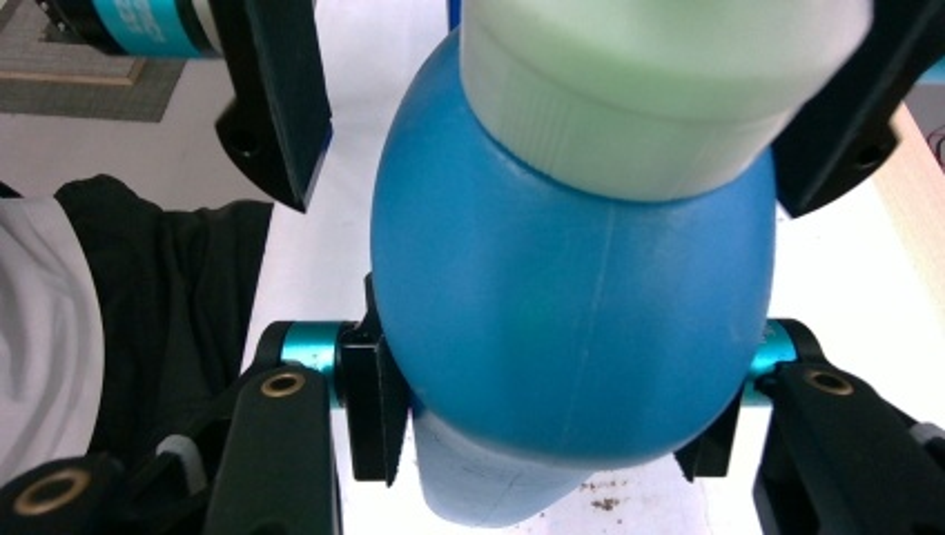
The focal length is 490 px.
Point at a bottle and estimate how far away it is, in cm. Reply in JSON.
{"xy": [571, 217], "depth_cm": 4.4}
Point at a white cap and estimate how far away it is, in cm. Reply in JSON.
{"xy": [638, 94], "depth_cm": 3.3}
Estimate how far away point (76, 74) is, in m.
1.46
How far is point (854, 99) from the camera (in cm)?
6.3
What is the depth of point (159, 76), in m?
1.47
